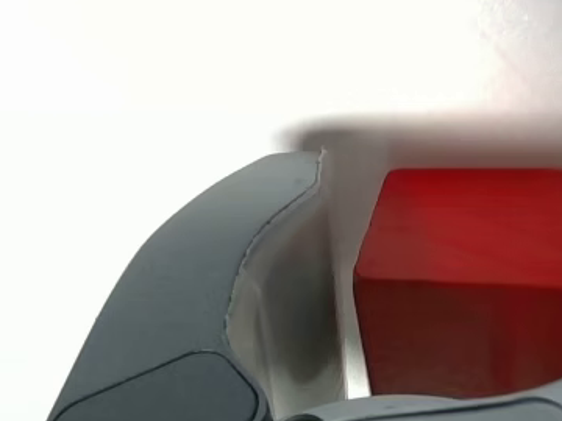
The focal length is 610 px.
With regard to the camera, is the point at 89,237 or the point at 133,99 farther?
the point at 89,237

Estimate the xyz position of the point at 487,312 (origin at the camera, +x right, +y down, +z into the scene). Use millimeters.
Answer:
(36, 18, 105)

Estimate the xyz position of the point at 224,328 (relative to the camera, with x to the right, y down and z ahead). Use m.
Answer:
(-0.007, 0.015, 0.078)

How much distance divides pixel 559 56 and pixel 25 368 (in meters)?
0.217

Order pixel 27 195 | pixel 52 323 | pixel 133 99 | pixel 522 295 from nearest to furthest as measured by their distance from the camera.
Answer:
pixel 522 295 → pixel 133 99 → pixel 27 195 → pixel 52 323

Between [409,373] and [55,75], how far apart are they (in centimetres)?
11.2

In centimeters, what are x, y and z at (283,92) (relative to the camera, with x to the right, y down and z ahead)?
(0.1, -2.7, 13.9)

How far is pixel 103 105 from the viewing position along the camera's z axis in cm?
15.7

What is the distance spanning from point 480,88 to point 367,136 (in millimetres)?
27

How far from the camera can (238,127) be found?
148 millimetres

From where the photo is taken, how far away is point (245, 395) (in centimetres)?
6.9

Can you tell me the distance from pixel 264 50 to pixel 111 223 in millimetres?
75

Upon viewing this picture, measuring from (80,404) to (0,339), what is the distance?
0.600 feet

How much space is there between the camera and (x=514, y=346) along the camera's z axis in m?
0.106

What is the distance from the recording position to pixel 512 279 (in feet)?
0.333

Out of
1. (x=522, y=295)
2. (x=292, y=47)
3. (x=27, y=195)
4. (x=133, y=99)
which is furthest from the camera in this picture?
(x=27, y=195)

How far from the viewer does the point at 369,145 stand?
0.459 ft

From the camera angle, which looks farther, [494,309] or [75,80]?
[75,80]

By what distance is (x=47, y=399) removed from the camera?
0.249 m

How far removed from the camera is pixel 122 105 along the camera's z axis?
155 millimetres

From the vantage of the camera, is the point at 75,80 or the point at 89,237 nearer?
the point at 75,80

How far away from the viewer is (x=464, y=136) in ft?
0.431

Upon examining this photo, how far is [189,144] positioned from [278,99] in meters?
0.028
